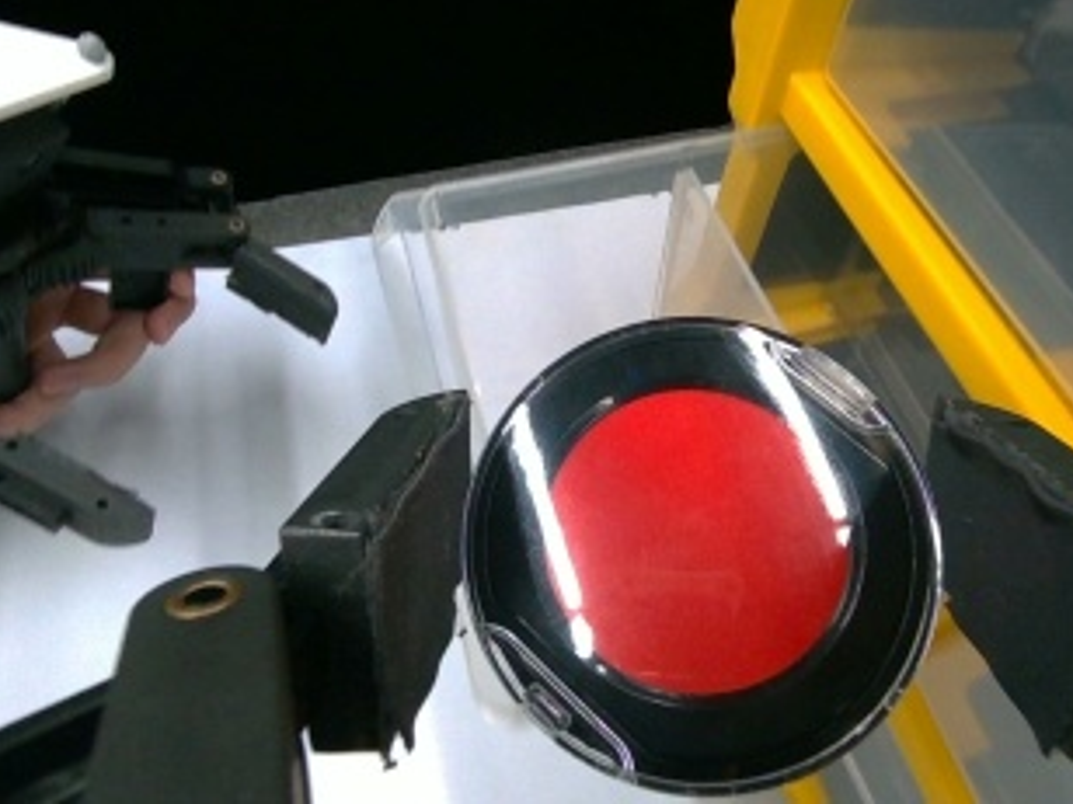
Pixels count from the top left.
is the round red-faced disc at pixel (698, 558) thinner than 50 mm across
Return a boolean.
True
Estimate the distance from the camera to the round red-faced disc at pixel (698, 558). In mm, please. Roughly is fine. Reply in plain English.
The camera is 81 mm from the round red-faced disc at pixel (698, 558).
